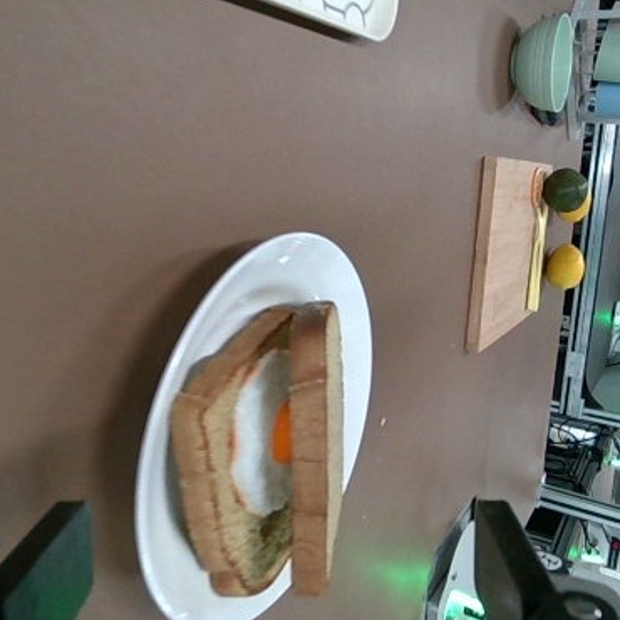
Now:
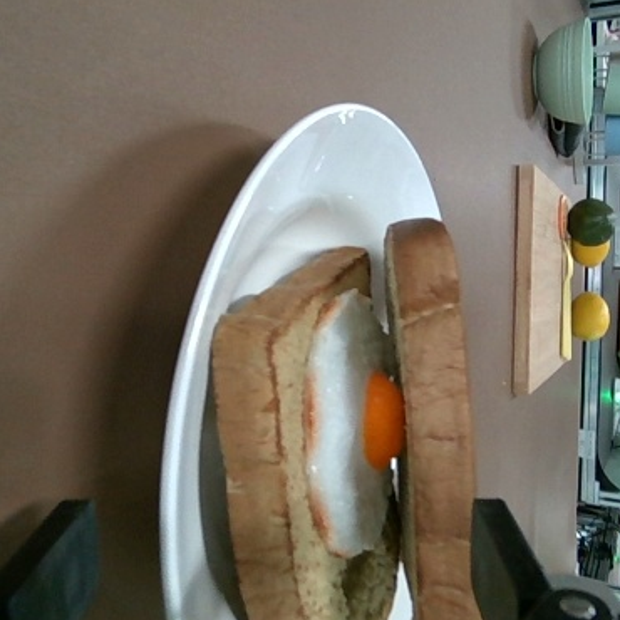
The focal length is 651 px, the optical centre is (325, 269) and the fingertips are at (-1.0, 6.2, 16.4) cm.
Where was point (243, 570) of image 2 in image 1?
[192, 526]
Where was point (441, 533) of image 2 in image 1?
[306, 513]
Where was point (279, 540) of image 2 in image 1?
[210, 513]
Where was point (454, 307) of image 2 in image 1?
[321, 382]
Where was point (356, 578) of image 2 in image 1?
[273, 523]
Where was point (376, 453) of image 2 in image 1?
[281, 455]
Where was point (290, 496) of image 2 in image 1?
[218, 489]
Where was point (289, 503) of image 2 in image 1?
[216, 493]
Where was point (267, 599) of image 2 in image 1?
[205, 541]
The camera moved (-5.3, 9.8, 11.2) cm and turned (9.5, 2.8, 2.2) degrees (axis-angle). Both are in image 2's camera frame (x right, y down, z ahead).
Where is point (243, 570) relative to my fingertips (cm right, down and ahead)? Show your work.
Match in image 1: (192, 526)
Lens distortion: small
With the camera's turn undone = (192, 526) rotated by (-9.5, -2.8, -2.2) degrees = (159, 671)
Disparity in y = 671 − 570 = 101 px
Pixels from centre = 671 − 269 = 402 px
Depth = (focal length × move down − pixels from centre × move ahead) ÷ disparity = (651 × 9.8 − 402 × 11.2) ÷ 101 = (6379.8 − 4502.4) ÷ 101 = 1877.4 ÷ 101 = 18.6 cm
Right of the camera = (x − centre x) × depth ÷ focal length = (243 − 325) × 18.6 ÷ 651 = -2.3 cm
Down from the camera = (y − centre y) × depth ÷ focal length = (570 − 269) × 18.6 ÷ 651 = 8.6 cm
From the fingertips = (right, down, depth) − fingertips = (-2.3, 8.6, 18.6) − (-1.0, 6.2, 16.4) = (-1.3, 2.4, 2.2) cm
Between the fingers? no
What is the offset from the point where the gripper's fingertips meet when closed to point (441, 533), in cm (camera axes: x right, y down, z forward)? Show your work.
Match in image 1: (306, 513)
Lens distortion: small
With the camera's turn undone = (306, 513) rotated by (-9.5, -2.8, -2.2) degrees = (284, 648)
Disparity in x = 284 − 441 = -157 px
Pixels from centre = 284 − 325 = -41 px
Depth = (focal length × move right − pixels from centre × move ahead) ÷ disparity = (651 × (-5.3) − (-41) × 11.2) ÷ (-157) = (-3450.3 − (-459.2)) ÷ (-157) = -2991.1 ÷ (-157) = 19.1 cm
Right of the camera = (x − centre x) × depth ÷ focal length = (441 − 325) × 19.1 ÷ 651 = 3.4 cm
Down from the camera = (y − centre y) × depth ÷ focal length = (533 − 269) × 19.1 ÷ 651 = 7.7 cm
From the fingertips = (right, down, depth) − fingertips = (3.4, 7.7, 19.1) − (-1.0, 6.2, 16.4) = (4.4, 1.5, 2.7) cm
Between the fingers? no
